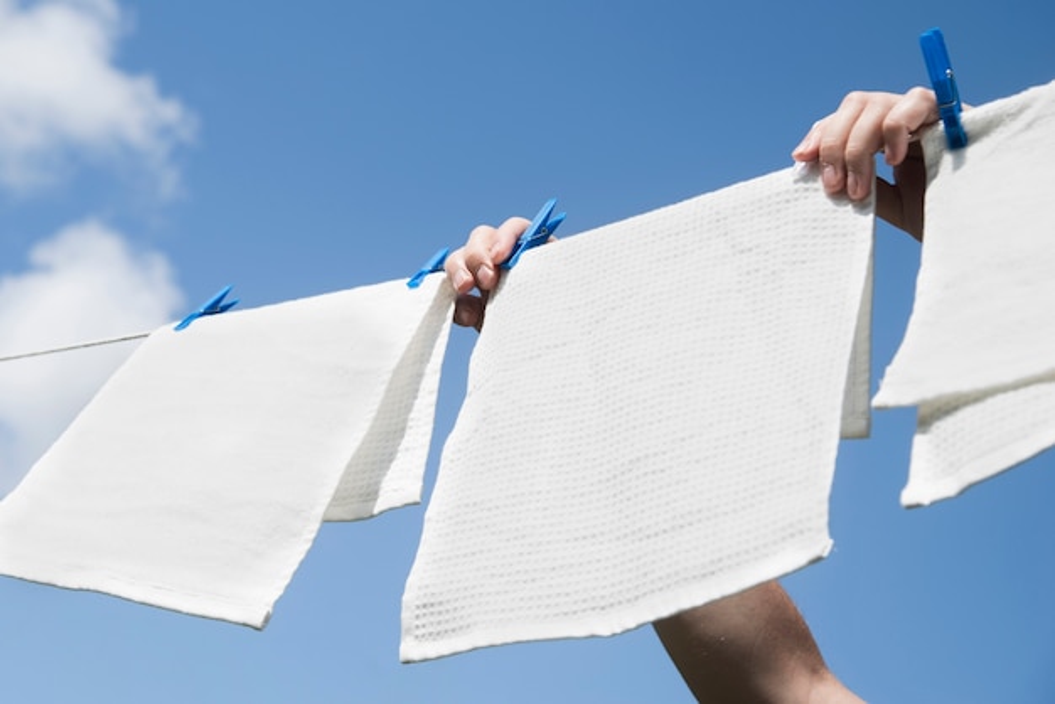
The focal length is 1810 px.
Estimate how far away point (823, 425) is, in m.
1.10
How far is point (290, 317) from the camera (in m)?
1.43
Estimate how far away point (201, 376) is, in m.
1.44
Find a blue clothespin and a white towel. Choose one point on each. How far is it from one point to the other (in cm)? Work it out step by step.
Blue clothespin: pixel (944, 86), depth ~ 116.6 cm
White towel: pixel (644, 420), depth ~ 118.5 cm
Offset across the image ~ 28.9 cm
Depth offset = 118.5 - 116.6 = 1.9 cm
Straight-line distance = sqrt(offset across the image**2 + depth offset**2) = sqrt(28.9**2 + 1.9**2) = 29.0 cm
